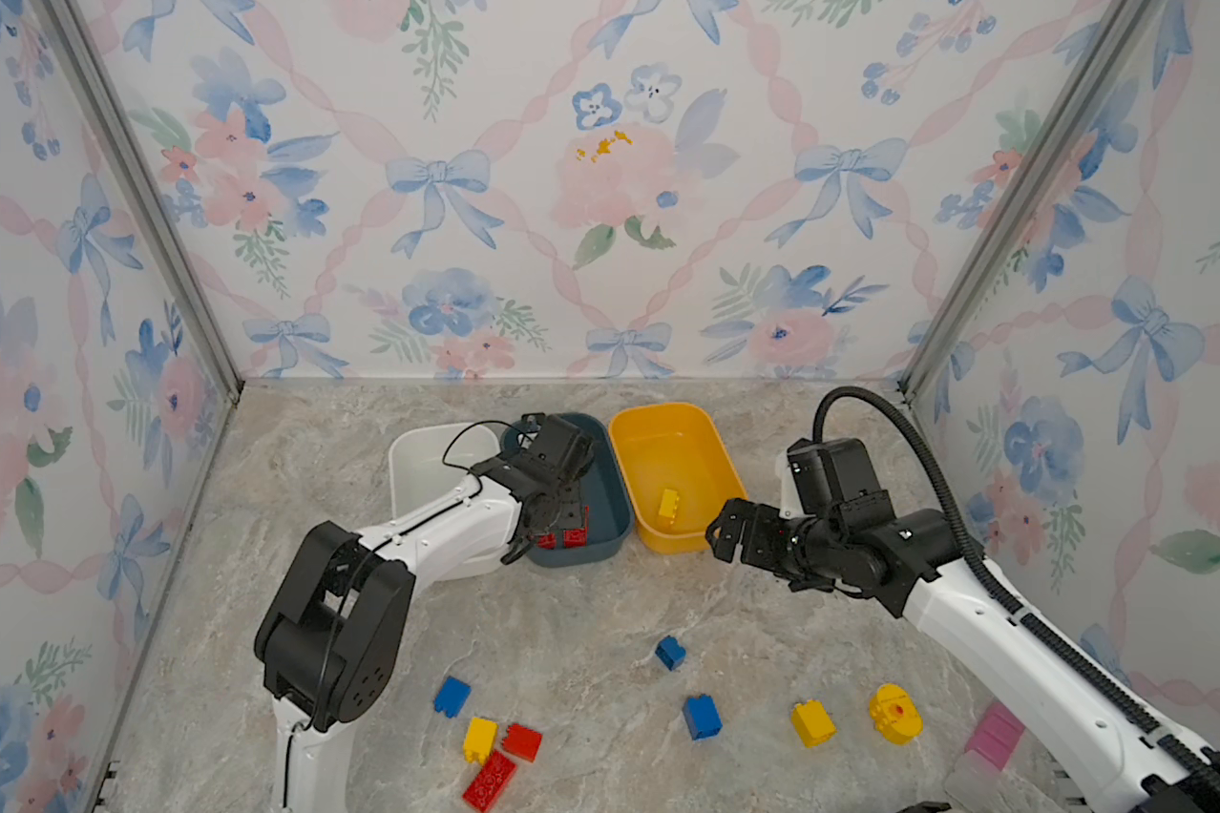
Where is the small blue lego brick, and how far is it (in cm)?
(668, 649), 89.8 cm
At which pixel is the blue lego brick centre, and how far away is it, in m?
(701, 717), 0.853 m
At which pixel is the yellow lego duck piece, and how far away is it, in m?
(889, 704), 0.853 m
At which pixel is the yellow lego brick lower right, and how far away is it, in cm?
(812, 719), 84.6 cm
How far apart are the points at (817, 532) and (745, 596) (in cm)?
34.2
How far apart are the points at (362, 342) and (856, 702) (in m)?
0.91
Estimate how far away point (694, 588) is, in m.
0.99
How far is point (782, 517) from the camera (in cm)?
73.3
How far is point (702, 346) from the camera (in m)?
1.22
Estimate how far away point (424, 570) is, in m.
0.56
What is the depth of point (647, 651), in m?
0.93
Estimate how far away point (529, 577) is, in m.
1.00
